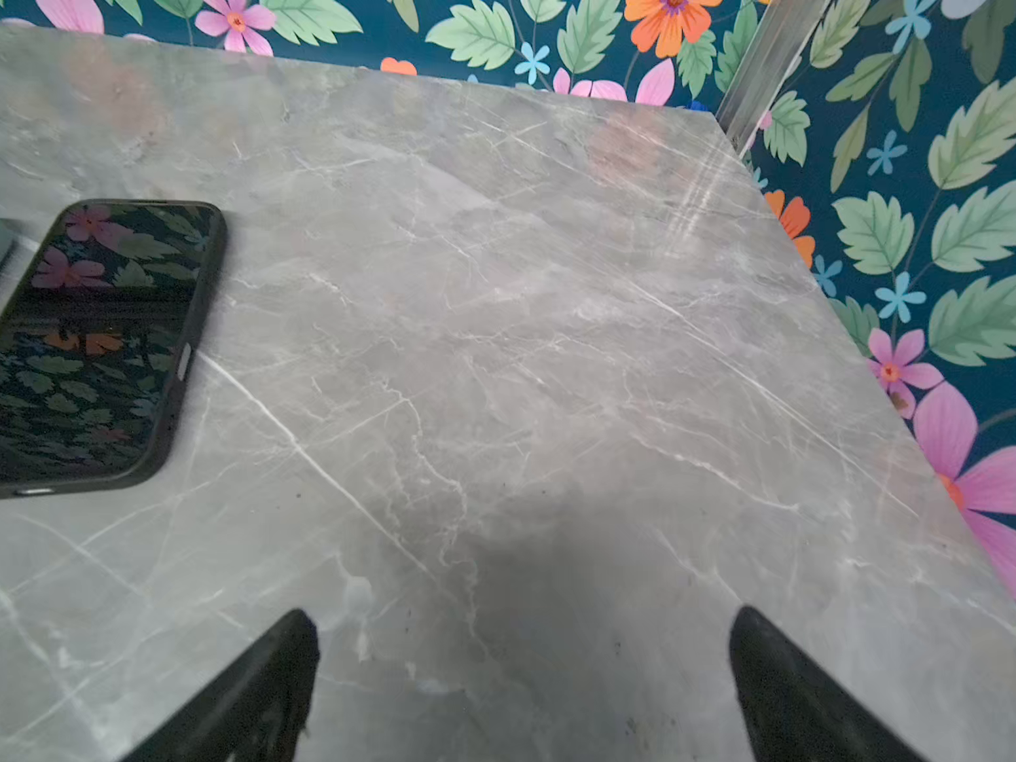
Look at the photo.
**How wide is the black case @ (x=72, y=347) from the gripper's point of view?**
0.088 m

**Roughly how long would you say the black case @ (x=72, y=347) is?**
0.148 m

